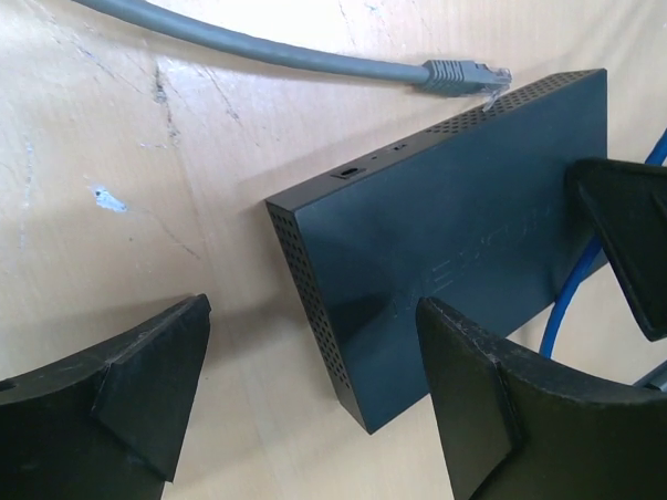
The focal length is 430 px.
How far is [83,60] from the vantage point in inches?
4.59

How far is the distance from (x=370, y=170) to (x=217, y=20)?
6.5 cm

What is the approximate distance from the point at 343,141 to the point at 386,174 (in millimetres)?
26

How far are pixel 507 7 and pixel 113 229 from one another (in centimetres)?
17.7

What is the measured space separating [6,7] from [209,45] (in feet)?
0.163

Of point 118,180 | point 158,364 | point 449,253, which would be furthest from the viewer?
point 449,253

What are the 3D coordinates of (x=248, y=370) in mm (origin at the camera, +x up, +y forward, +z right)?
(-46, 165, -33)

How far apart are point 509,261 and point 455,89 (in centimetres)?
7.5

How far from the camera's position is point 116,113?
0.124 meters

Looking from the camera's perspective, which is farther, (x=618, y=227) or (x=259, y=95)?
(x=618, y=227)

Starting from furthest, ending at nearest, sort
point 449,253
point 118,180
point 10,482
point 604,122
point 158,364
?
point 604,122, point 449,253, point 118,180, point 158,364, point 10,482

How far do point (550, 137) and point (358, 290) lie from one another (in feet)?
0.343

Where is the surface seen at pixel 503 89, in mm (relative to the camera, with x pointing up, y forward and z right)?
(70, 189, 74)

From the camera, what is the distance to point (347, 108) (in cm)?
15.9

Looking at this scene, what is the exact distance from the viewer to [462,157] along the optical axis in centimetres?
15.9

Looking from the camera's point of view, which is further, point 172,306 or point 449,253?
point 449,253

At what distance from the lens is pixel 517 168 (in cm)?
17.4

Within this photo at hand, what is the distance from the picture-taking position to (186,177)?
0.450ft

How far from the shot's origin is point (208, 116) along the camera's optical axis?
0.136m

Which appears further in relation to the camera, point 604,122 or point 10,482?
point 604,122

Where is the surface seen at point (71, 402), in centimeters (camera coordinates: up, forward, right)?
(-2.5, 7.1, -4.4)

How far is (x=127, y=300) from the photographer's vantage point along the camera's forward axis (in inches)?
5.41

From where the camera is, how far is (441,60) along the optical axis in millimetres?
168
